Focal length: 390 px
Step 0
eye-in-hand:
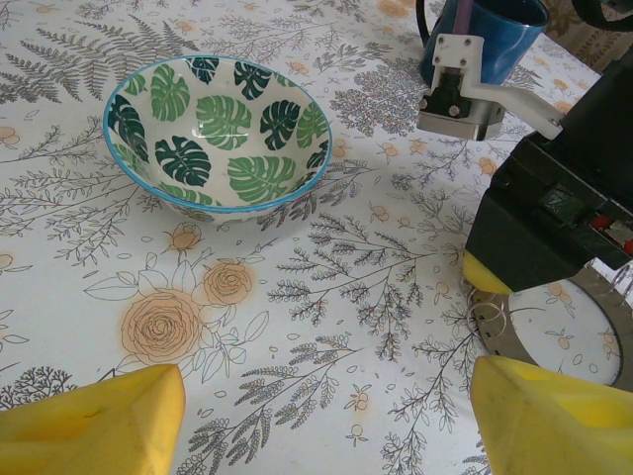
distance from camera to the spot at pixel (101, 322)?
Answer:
About 19.4 centimeters.
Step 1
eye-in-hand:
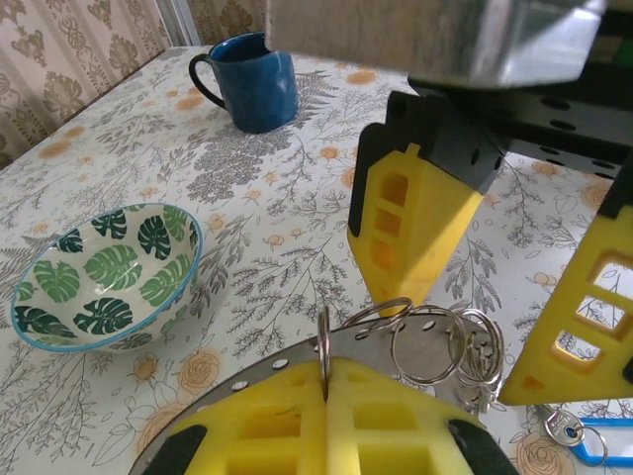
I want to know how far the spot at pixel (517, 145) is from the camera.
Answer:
About 13.3 centimeters.
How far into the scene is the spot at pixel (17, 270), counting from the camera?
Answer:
About 34.1 centimeters.
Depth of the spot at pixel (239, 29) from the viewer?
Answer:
About 72.1 centimeters.
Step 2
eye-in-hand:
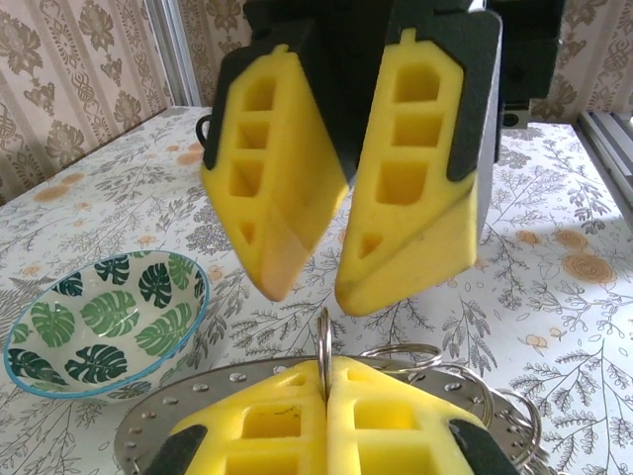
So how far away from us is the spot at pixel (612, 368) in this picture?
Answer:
About 25.4 centimeters.
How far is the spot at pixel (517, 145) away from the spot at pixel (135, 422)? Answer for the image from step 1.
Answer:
About 25.0 centimeters.
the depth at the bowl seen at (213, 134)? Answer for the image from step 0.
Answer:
About 26.3 centimeters.
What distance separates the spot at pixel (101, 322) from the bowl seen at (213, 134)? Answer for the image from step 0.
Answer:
About 13.8 centimeters.
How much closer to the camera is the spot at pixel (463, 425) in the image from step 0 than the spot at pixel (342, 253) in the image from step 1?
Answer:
9.4 centimeters.
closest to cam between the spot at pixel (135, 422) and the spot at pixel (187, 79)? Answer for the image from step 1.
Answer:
The spot at pixel (135, 422).
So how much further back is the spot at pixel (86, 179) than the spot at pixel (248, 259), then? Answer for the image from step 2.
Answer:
About 42.9 centimeters.
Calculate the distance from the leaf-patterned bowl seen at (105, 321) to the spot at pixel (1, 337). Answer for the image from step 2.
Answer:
About 9.4 centimeters.
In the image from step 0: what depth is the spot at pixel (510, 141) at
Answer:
About 37.0 centimeters.
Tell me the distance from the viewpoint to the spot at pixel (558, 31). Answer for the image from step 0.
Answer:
About 56.6 centimeters.
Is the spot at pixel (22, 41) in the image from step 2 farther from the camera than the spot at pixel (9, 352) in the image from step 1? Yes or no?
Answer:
Yes.
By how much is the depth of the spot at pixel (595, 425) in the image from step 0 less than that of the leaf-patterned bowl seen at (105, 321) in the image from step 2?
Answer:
21.8 centimeters.
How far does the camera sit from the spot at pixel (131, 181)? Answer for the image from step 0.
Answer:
About 24.3 centimeters.
